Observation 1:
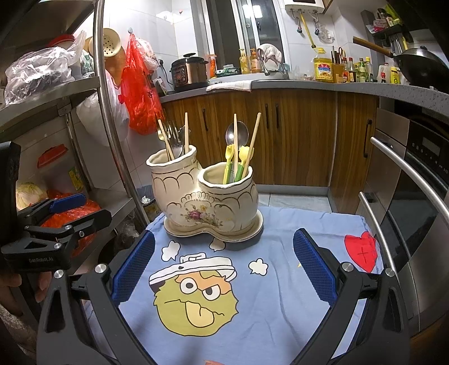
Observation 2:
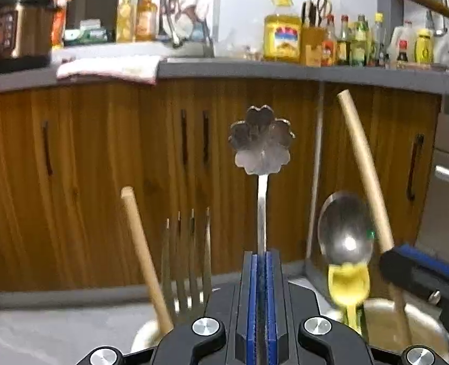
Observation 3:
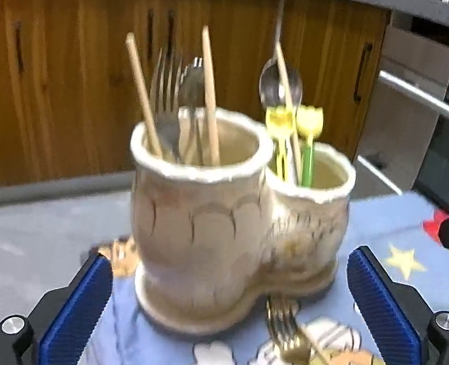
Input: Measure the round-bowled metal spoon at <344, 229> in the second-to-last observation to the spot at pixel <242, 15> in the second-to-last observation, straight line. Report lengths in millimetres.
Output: I get 1416mm.
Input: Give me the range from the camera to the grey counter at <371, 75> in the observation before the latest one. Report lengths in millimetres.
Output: About 719mm from the camera.
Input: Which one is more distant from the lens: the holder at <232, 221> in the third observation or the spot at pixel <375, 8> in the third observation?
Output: Probably the spot at pixel <375, 8> in the third observation.
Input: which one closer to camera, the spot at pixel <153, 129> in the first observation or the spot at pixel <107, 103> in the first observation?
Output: the spot at pixel <107, 103> in the first observation
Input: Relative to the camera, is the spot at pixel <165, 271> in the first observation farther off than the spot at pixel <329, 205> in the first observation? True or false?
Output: false
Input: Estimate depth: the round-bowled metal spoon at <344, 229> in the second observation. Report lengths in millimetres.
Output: I'd estimate 186mm.
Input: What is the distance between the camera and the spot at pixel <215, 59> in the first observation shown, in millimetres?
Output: I'd estimate 1392mm.
